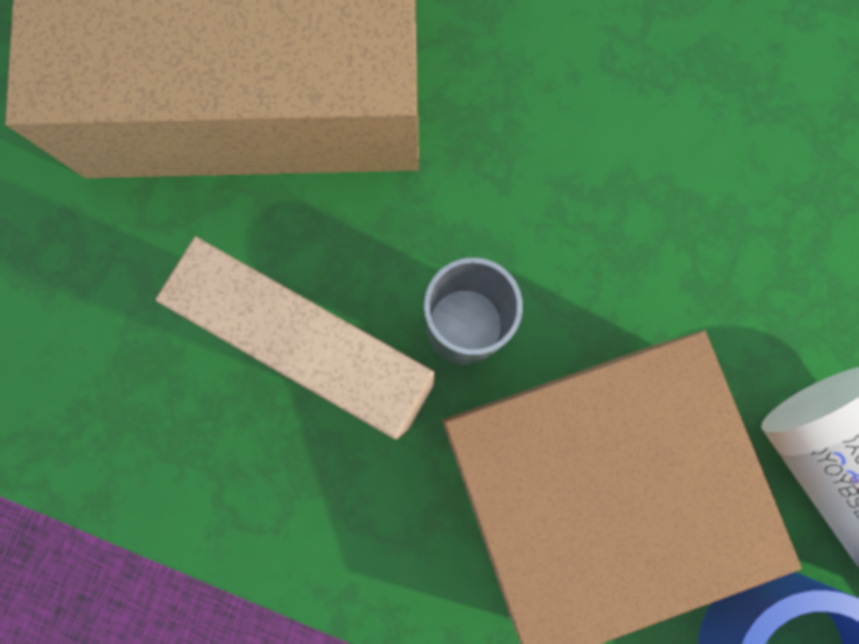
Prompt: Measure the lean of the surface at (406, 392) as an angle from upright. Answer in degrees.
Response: 90

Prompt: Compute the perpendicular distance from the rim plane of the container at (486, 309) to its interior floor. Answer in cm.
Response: 7.9

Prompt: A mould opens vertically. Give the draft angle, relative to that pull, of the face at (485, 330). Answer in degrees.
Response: 90

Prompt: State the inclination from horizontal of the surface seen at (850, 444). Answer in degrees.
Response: 28

